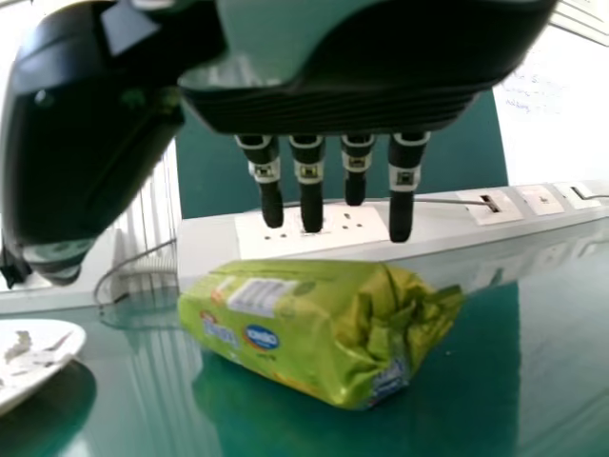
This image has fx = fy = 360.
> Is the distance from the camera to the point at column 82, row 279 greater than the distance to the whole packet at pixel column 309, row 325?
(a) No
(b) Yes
b
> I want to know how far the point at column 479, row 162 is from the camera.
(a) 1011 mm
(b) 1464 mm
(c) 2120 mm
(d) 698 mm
d
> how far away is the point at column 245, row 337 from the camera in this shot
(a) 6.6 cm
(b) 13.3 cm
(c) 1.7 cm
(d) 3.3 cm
b
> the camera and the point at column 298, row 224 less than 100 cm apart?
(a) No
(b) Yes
b
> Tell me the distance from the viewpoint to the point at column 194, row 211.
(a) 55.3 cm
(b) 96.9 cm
a
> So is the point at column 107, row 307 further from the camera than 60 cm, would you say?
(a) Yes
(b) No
b
